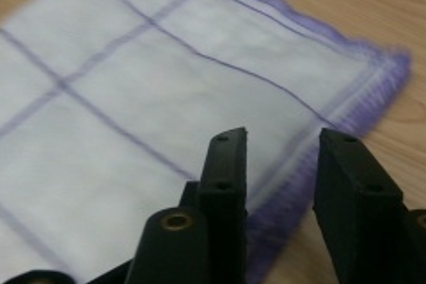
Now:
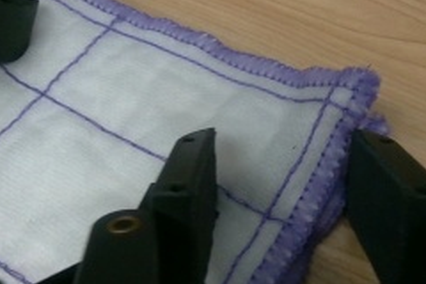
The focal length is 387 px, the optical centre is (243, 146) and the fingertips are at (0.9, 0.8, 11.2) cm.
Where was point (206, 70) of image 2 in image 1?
[277, 22]
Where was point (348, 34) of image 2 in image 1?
out of view
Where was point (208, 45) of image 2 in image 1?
[279, 5]
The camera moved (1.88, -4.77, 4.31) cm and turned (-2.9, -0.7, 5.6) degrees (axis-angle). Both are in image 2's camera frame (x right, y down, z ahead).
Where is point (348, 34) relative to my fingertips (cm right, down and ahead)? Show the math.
In image 1: out of view, so can't triangulate
Depth ≈ 13.2 cm
Right of the camera = (x - centre x) * depth / focal length = (348 - 243) * 13.2 / 387 = 3.6 cm
Down from the camera = (y - centre y) * depth / focal length = (34 - 146) * 13.2 / 387 = -3.8 cm
Offset = (right, down, depth) - fingertips = (3.6, -3.8, 13.2) - (0.9, 0.8, 11.2) = (2.7, -4.6, 2.0) cm
Is that point where the fingertips would close? no
